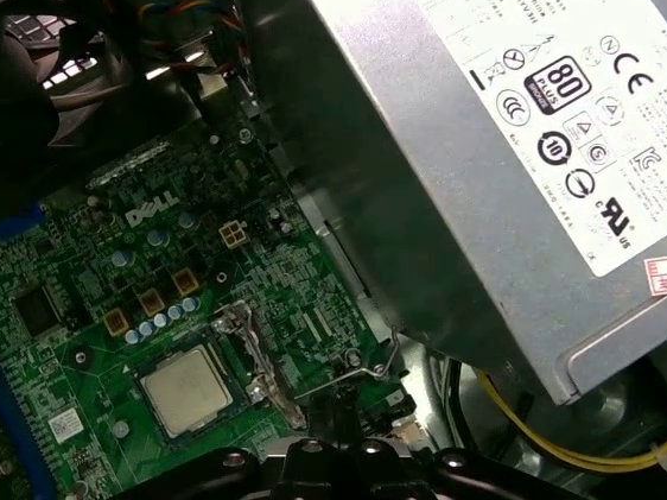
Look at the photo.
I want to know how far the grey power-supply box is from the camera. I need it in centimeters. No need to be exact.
I'd estimate 9 centimetres.
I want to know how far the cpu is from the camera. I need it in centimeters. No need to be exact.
I'd estimate 21 centimetres.
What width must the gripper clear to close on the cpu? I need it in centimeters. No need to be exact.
Somewhere near 3 centimetres.
